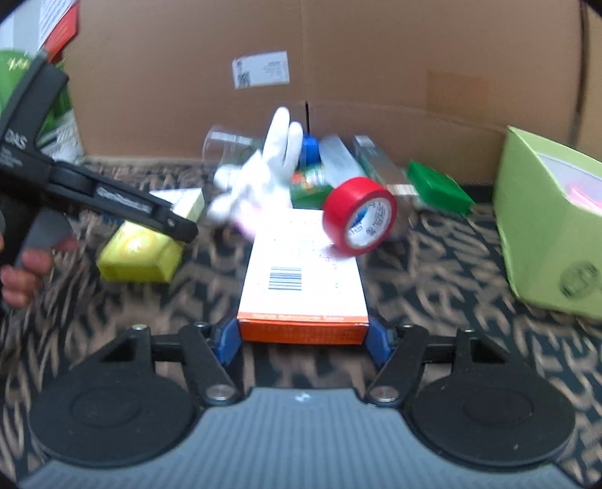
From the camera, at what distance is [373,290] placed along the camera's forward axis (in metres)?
0.187

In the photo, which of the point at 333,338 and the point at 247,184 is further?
the point at 247,184

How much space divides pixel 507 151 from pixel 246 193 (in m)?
0.273

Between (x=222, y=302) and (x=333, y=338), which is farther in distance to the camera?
(x=222, y=302)

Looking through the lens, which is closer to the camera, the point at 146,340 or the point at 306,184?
the point at 146,340

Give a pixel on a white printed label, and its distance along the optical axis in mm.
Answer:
[262,70], 302 mm

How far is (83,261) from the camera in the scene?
8.57 inches

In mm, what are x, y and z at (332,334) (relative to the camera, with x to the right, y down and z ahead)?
(14, 41, 120)

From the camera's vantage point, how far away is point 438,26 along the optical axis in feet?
0.656

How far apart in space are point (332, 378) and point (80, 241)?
0.301 meters

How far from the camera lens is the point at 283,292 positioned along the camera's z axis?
0.130 metres

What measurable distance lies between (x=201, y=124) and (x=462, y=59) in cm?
36.6

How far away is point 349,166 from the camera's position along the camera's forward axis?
242 millimetres

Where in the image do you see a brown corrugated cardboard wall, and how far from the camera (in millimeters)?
(376,56), 248 millimeters

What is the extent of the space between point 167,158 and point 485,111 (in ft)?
1.608

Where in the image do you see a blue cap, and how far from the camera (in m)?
(310, 147), 0.297 m

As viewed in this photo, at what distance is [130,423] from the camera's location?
0.132ft

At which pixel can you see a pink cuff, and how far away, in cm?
(263,177), 27.5 cm

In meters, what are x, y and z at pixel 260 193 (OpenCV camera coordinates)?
(-0.038, -0.046, 0.259)

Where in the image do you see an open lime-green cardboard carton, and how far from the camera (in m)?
(542, 233), 0.136 m

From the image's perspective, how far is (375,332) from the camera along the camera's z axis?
0.355ft

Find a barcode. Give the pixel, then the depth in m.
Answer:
[286, 279], 0.137 m

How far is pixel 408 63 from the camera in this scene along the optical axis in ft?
0.788
